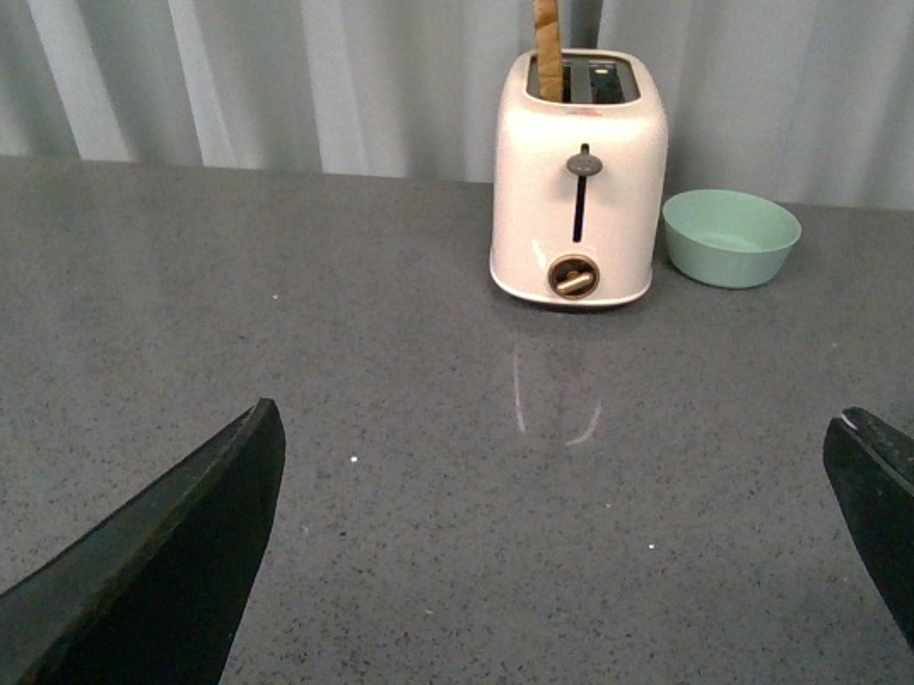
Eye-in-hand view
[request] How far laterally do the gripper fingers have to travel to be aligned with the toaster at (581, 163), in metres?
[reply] 0.056 right
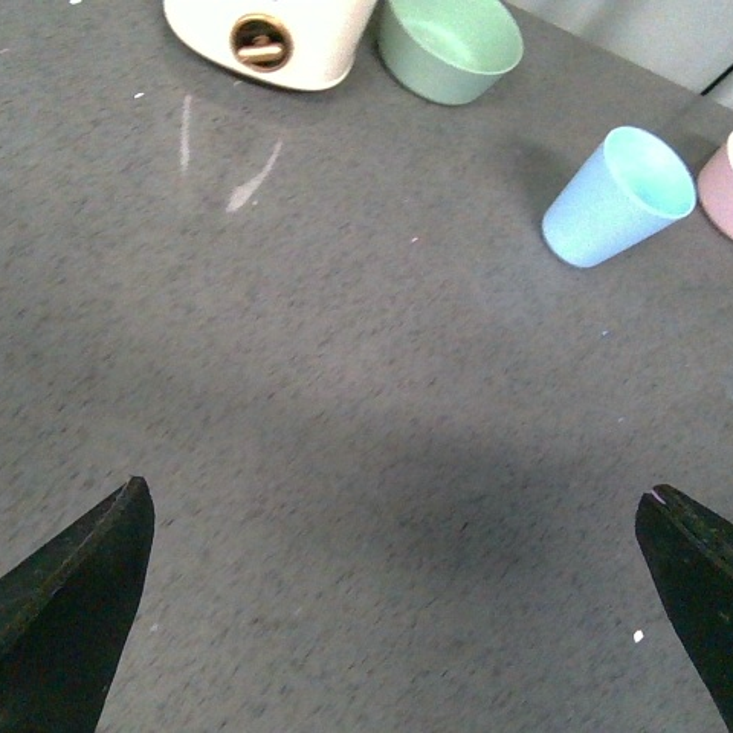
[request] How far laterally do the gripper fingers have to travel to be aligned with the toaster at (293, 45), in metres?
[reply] 0.034 left
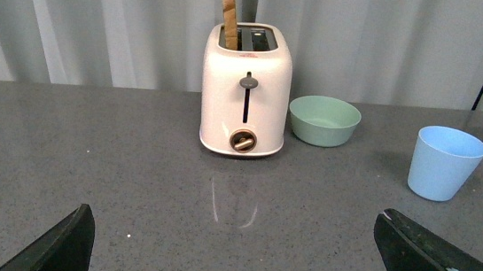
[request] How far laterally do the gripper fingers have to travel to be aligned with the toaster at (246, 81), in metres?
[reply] 0.054 right
